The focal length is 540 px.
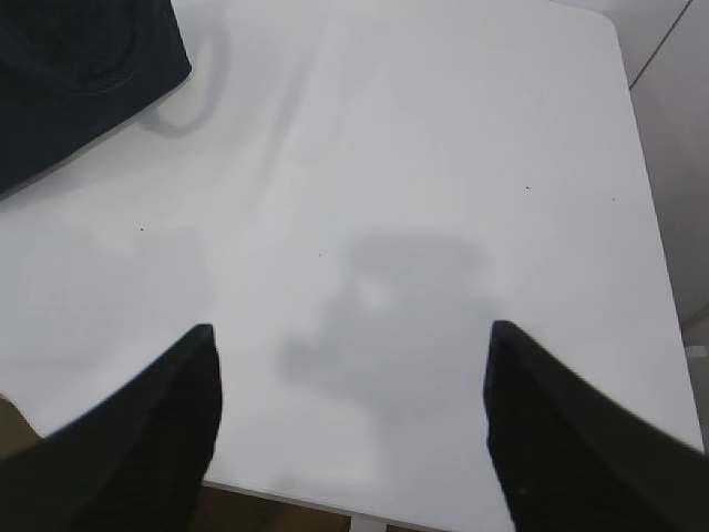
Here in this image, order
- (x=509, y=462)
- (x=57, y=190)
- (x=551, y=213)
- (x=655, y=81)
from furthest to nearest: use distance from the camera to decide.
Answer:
1. (x=655, y=81)
2. (x=551, y=213)
3. (x=57, y=190)
4. (x=509, y=462)

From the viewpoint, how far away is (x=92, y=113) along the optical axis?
0.387m

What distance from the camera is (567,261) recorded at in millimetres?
433

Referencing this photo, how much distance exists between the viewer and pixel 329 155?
1.513 ft

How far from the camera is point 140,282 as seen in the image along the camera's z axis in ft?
1.222

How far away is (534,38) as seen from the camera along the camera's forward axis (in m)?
0.600

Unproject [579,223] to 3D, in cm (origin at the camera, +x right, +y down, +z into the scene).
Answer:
(18.6, -1.9, 45.6)

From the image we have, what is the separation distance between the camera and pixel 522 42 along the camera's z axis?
0.591 m

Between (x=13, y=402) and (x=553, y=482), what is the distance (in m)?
0.332

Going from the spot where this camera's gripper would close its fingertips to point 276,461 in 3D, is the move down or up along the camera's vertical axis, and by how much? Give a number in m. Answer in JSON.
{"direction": "down", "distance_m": 0.101}

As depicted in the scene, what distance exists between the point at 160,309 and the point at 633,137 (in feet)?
1.483

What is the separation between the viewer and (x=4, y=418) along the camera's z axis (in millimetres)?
310

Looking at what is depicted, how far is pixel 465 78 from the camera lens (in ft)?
1.787

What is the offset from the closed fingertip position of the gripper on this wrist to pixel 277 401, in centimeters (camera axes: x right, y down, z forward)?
(-4.8, 7.2, 21.8)

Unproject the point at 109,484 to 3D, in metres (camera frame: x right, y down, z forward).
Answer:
(-0.031, 0.030, 0.069)

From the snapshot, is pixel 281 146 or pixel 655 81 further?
pixel 655 81

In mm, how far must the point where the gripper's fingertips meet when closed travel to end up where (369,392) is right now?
240

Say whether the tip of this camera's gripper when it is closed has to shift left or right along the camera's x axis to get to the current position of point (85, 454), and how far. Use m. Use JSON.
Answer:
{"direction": "left", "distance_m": 0.035}

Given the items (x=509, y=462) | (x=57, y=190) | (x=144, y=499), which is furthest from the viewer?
(x=57, y=190)

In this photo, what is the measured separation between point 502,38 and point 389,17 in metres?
0.124

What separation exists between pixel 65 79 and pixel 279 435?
263 millimetres

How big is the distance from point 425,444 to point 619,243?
0.793ft

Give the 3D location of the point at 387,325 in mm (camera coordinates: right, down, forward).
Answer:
(21, 55, 379)

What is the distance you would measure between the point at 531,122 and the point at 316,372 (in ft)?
1.062

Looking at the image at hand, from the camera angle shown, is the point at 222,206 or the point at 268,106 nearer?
the point at 222,206

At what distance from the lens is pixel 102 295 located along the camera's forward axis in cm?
36.3

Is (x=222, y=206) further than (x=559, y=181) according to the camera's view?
No
